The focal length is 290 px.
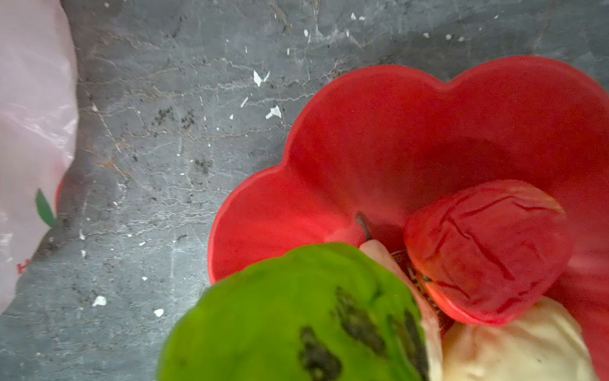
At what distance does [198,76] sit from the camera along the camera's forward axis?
208mm

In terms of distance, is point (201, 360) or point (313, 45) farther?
point (313, 45)

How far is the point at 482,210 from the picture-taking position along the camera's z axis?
13.3 centimetres

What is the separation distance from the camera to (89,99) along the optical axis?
218 mm

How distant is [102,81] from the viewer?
0.216 meters

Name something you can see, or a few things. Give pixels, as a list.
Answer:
- green fruit (287, 366)

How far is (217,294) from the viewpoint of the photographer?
0.070 m

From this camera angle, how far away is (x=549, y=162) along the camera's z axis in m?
0.155

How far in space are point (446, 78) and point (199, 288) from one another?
0.721 ft

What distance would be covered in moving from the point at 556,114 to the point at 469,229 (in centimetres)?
7.0

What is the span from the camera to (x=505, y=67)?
0.457ft

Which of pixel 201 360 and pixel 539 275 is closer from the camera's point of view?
pixel 201 360

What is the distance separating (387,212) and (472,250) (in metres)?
0.070

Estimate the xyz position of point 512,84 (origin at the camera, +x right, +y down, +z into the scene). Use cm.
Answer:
(9.9, -4.7, 14.3)

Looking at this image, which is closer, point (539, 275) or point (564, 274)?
point (539, 275)

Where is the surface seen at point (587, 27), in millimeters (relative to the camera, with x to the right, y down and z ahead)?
(166, -89, 181)

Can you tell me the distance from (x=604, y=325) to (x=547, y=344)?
0.054m

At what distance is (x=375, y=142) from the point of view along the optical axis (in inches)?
6.67
